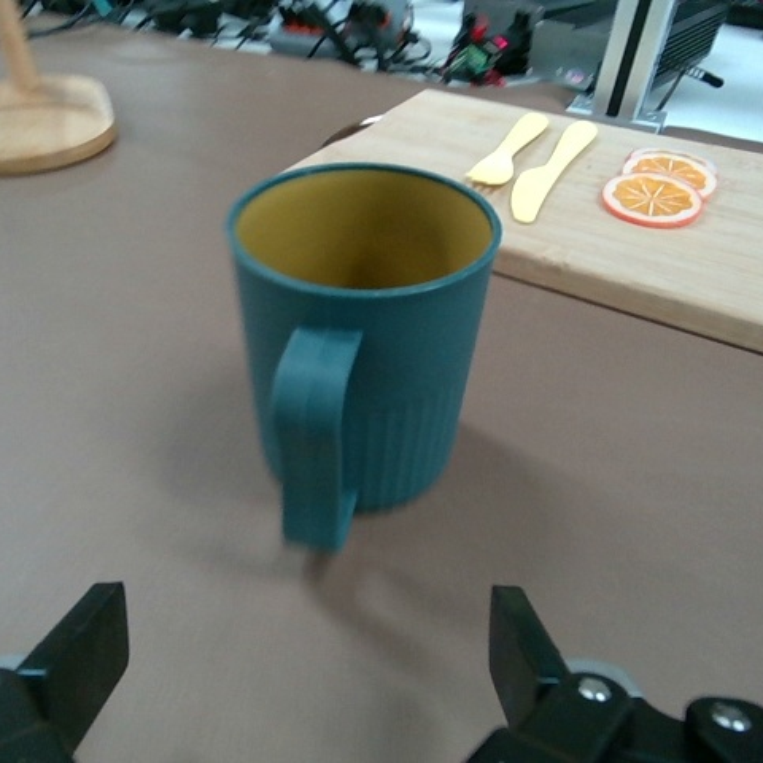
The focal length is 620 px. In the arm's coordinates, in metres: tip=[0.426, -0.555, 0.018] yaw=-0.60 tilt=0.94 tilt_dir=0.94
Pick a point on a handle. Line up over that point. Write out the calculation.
Handle: pixel (315, 366)
Going straight down, the gripper lands at: (310, 665)
Error right in the image ~ 0.002 m
Error up in the image ~ 0.036 m
Image right, in the arm's axes = (cos(yaw), sin(yaw)) = (cos(-0.60), sin(-0.60)) = (0.825, -0.565)
Image up, in the arm's axes = (-sin(yaw), cos(yaw)) = (0.565, 0.825)
Move = error right * image right + error up * image up = 0.002 * (0.825, -0.565) + 0.036 * (0.565, 0.825) = (0.022, 0.029) m
New position = tip + move = (0.426, -0.555) + (0.022, 0.029) = (0.448, -0.526) m
Distance to move = sqrt(0.022**2 + 0.029**2) = 0.036 m
Lined up already (within 0.02 m)? 0.036 >= 0.02, so no
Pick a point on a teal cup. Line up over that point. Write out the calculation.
Teal cup: pixel (364, 261)
Going straight down, the gripper lands at: (310, 665)
Error right in the image ~ 0.018 m
Error up in the image ~ 0.121 m
Image right, in the arm's axes = (cos(yaw), sin(yaw)) = (cos(-0.60), sin(-0.60)) = (0.825, -0.565)
Image up, in the arm's axes = (-sin(yaw), cos(yaw)) = (0.565, 0.825)
Move = error right * image right + error up * image up = 0.018 * (0.825, -0.565) + 0.121 * (0.565, 0.825) = (0.083, 0.090) m
New position = tip + move = (0.426, -0.555) + (0.083, 0.090) = (0.509, -0.465) m
Distance to move = sqrt(0.083**2 + 0.090**2) = 0.122 m
Lined up already (within 0.02 m)? 0.122 >= 0.02, so no
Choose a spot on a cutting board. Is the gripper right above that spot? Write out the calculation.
Cutting board: pixel (752, 277)
Going straight down, the gripper lands at: (310, 665)
Error right in the image ~ 0.225 m
Error up in the image ~ 0.192 m
Image right, in the arm's axes = (cos(yaw), sin(yaw)) = (cos(-0.60), sin(-0.60)) = (0.825, -0.565)
Image up, in the arm's axes = (-sin(yaw), cos(yaw)) = (0.565, 0.825)
Move = error right * image right + error up * image up = 0.225 * (0.825, -0.565) + 0.192 * (0.565, 0.825) = (0.294, 0.031) m
New position = tip + move = (0.426, -0.555) + (0.294, 0.031) = (0.720, -0.524) m
Distance to move = sqrt(0.294**2 + 0.031**2) = 0.296 m
Lined up (within 0.02 m)? 0.296 >= 0.02, so no
